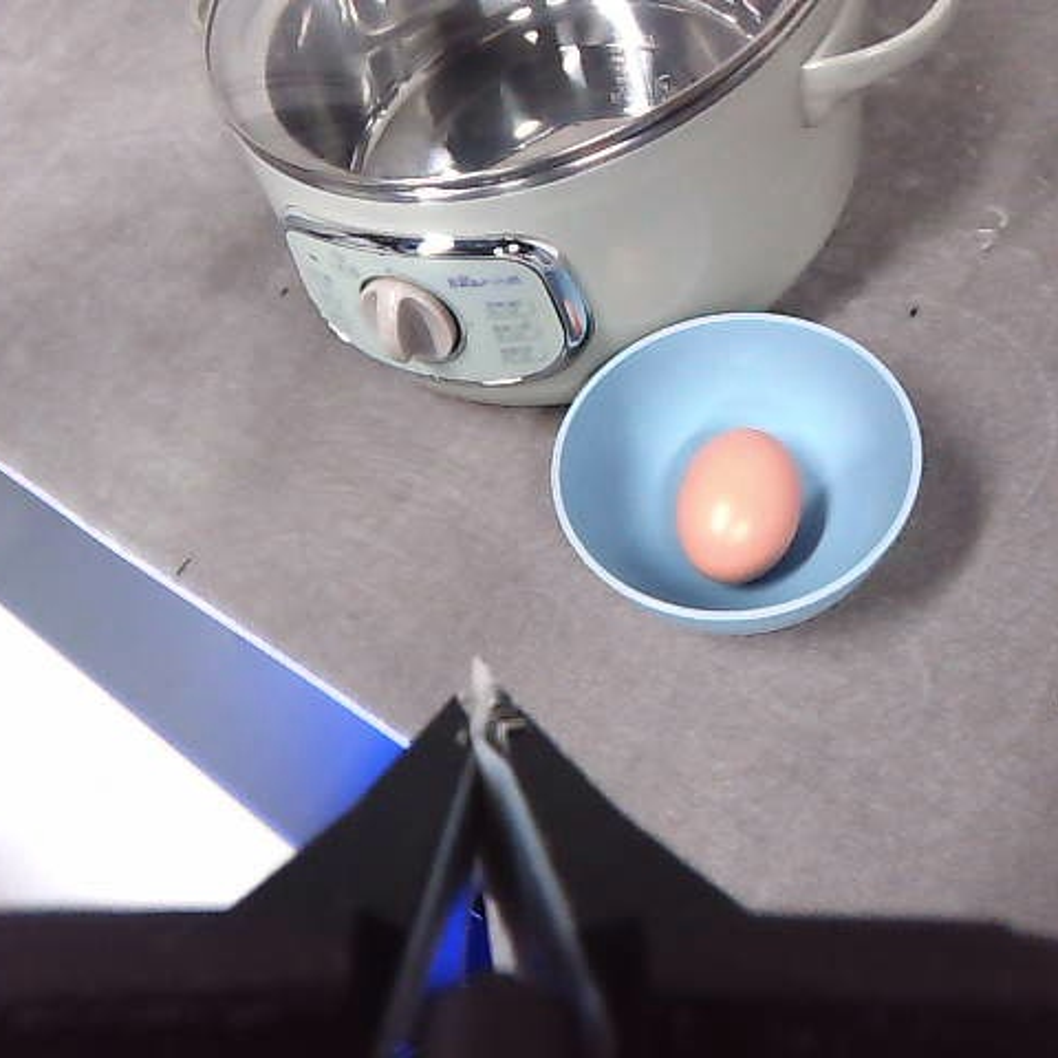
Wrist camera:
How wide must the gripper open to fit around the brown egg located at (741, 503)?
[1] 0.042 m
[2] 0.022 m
1
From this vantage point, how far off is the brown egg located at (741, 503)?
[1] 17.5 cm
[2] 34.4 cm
2
